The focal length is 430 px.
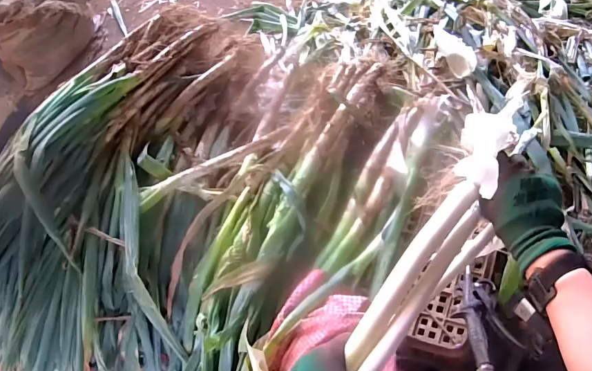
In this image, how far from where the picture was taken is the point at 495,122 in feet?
1.456

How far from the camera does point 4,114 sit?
4.980 feet

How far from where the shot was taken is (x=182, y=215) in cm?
86.2

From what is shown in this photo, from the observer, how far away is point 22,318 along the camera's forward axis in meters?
0.746

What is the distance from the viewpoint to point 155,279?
836 millimetres

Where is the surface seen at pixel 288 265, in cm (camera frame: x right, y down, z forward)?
(-1.2, 13.3, 70.6)

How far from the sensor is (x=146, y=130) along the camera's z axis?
3.088 feet

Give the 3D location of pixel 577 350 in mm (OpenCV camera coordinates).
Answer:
(259, 144, 308)

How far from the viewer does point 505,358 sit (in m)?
0.715

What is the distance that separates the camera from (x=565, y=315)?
335mm

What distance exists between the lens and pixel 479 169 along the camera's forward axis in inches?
17.50
